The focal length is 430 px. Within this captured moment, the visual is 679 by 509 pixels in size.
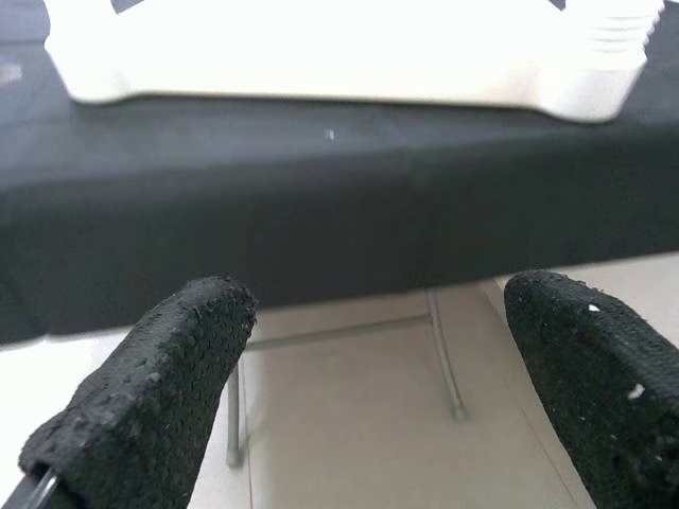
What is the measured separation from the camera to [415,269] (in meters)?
0.297

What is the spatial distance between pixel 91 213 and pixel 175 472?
0.690ft

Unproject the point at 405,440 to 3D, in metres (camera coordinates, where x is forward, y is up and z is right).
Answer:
(0.863, -0.378, 0.124)

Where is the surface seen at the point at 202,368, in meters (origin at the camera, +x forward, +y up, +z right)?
(0.075, -0.020, -0.025)

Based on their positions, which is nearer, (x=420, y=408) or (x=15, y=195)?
(x=15, y=195)

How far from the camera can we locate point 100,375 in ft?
0.203

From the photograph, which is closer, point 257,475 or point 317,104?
point 317,104

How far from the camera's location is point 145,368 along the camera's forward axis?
6.2cm

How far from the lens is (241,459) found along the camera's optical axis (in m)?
0.829

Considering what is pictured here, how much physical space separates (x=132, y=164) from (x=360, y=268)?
5.95 inches

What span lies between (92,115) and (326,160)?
0.526 ft

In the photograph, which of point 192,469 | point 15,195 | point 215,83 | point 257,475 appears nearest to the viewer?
point 192,469

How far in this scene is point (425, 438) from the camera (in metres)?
0.866

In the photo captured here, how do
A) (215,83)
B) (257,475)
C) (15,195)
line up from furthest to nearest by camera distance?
(257,475), (215,83), (15,195)

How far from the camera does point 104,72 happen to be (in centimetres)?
27.6

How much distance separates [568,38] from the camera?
0.860 feet

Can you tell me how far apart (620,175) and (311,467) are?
0.749 m

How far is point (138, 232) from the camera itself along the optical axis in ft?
0.803

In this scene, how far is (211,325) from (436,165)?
0.704 feet

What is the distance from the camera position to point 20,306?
253 millimetres

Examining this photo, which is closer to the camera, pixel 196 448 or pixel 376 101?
pixel 196 448

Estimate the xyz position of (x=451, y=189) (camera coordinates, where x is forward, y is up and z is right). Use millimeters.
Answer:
(270, 40, 67)

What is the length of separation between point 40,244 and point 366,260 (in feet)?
0.624
